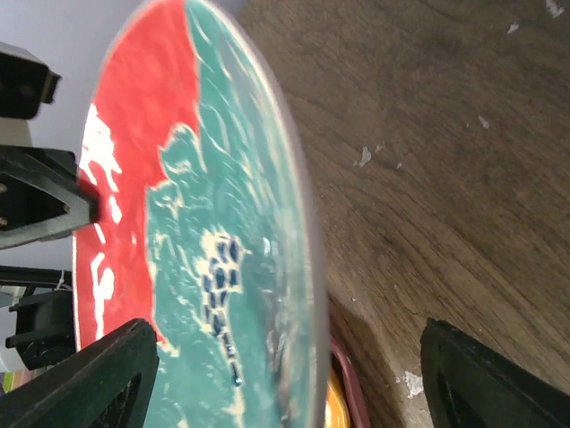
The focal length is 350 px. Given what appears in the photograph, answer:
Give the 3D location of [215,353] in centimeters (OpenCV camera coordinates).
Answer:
(-2.4, 4.7, 11.8)

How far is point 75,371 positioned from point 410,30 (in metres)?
0.302

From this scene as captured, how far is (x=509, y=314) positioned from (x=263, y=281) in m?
0.161

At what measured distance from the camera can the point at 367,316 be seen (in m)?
0.248

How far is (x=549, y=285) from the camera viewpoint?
0.176 m

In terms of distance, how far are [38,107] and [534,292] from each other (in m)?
0.330

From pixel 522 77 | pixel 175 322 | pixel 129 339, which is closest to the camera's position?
pixel 129 339

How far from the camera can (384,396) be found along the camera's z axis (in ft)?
0.744

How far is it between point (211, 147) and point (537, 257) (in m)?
0.175

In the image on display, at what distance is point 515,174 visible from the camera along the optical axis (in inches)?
7.77

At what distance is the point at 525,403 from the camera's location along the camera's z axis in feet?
0.180

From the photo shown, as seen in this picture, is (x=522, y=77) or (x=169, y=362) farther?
(x=522, y=77)

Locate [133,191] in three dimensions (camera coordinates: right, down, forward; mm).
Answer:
(-81, -12, 185)

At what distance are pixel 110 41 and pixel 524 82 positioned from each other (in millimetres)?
533

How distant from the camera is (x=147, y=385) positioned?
0.292 ft

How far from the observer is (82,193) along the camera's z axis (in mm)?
210

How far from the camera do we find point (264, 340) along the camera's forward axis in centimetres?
9.1

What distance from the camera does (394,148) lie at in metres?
0.260

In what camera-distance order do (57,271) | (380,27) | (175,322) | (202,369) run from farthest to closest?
1. (57,271)
2. (380,27)
3. (175,322)
4. (202,369)

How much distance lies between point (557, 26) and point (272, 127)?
0.216 m

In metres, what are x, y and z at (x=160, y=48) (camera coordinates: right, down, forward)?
(-0.048, -0.064, 0.135)

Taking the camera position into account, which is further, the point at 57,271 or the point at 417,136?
the point at 57,271

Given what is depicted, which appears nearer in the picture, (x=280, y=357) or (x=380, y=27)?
(x=280, y=357)
